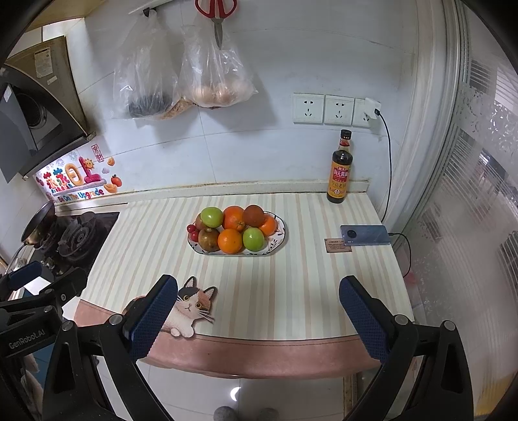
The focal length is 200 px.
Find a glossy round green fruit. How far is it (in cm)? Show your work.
Location: (252, 235)
Edges: (253, 227), (253, 251)
Apparent span = 251 − 227 = 24 px
Real span ≈ 5.9 cm
Depth = focal length × real span / apparent span = 200 × 5.9 / 24 = 49.2 cm
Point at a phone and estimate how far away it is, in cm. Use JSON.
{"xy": [353, 234], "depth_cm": 53.2}
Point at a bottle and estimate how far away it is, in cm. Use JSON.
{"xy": [342, 158], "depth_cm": 52.1}
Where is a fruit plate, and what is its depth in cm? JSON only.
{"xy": [274, 242], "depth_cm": 53.4}
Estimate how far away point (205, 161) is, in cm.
62.4
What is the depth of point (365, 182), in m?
0.64
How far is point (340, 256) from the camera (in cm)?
49.7
